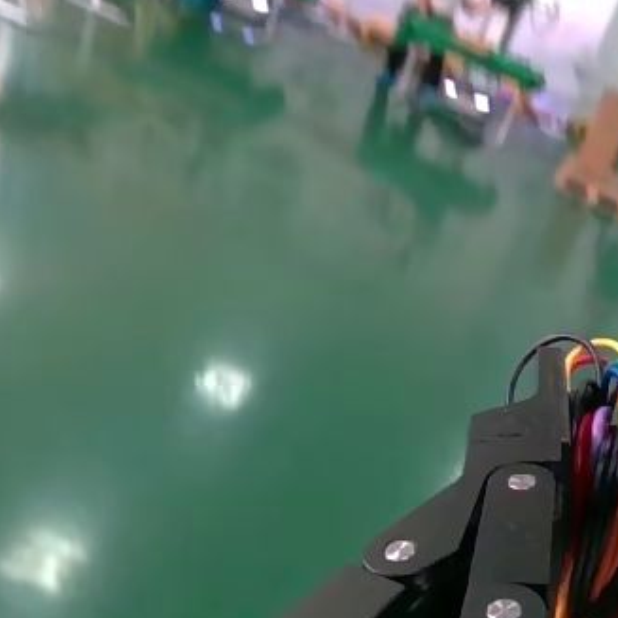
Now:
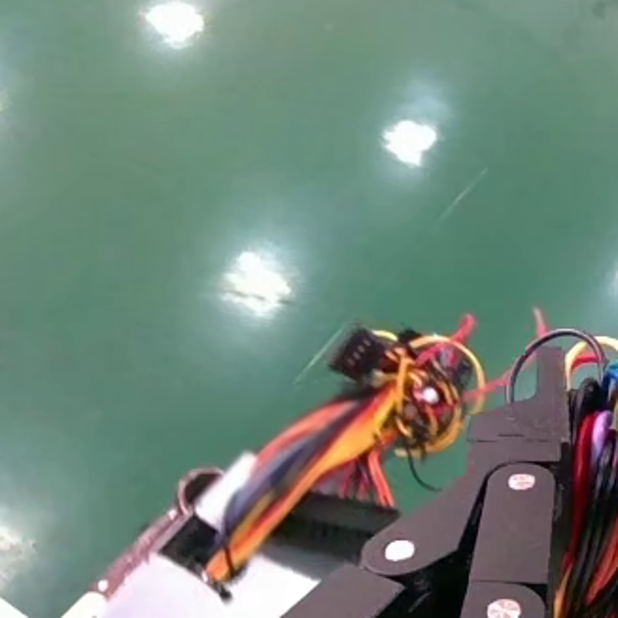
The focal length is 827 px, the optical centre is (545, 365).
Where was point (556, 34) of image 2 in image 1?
[359, 296]
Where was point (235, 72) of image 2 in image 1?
[17, 366]
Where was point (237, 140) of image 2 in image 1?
[16, 440]
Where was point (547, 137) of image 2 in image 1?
[353, 399]
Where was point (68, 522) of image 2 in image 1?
out of view
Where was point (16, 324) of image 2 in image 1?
out of view
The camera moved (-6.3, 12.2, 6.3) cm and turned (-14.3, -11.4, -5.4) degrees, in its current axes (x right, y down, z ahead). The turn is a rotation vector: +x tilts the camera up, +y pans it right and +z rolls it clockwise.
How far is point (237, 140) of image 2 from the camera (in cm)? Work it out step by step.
Same point in image 1: (16, 440)
Lens distortion: too large to triangulate
Estimated depth: about 191.7 cm
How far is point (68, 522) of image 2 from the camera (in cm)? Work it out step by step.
Same point in image 1: out of view, so can't triangulate
Estimated depth: about 121.4 cm
